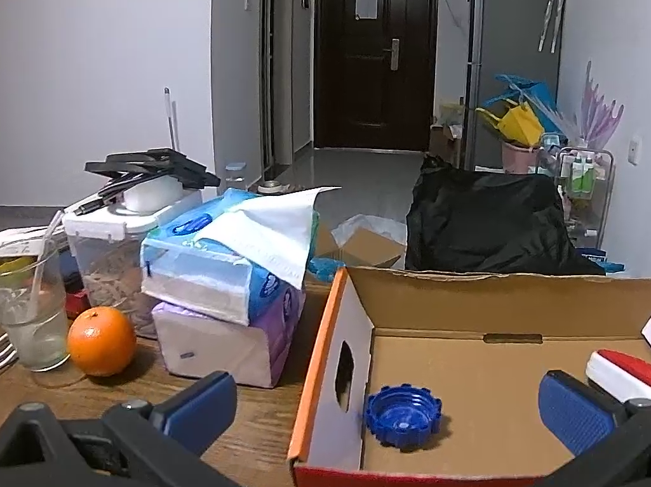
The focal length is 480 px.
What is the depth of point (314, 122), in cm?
452.2
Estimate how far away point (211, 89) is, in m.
2.345
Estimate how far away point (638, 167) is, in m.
1.562
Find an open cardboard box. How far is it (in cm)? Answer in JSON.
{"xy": [493, 292], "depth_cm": 41.5}
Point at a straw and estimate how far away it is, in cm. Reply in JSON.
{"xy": [41, 266], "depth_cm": 33.1}
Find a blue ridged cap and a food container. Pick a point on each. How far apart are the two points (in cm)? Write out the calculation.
Blue ridged cap: pixel (404, 416), depth: about 31.4 cm
Food container: pixel (106, 248), depth: about 36.6 cm
Offset across the image: about 28.5 cm
Depth offset = 36.6 - 31.4 = 5.2 cm
Total distance = sqrt(offset across the image^2 + depth offset^2) = sqrt(28.5^2 + 5.2^2) = 29.0 cm
